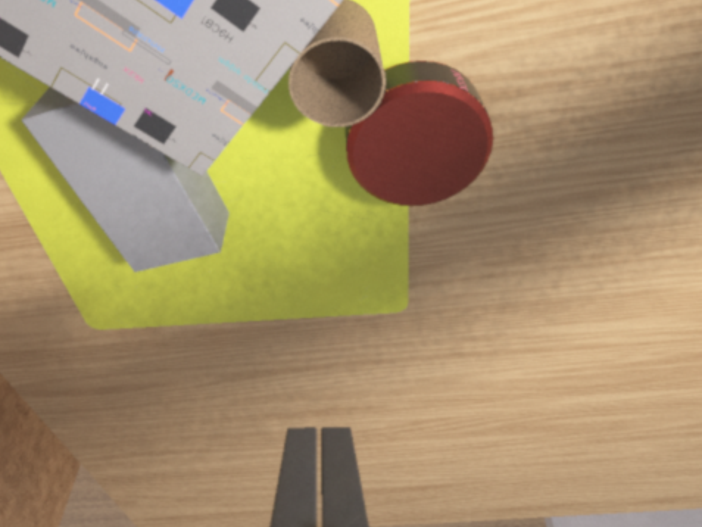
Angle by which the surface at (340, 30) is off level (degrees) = 90
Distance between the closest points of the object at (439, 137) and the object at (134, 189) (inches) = 3.8
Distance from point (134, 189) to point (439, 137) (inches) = 7.1
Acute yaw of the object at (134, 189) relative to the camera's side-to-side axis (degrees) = 75
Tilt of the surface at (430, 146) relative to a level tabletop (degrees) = 0
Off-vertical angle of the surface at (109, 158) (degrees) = 90
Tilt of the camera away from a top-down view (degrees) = 44
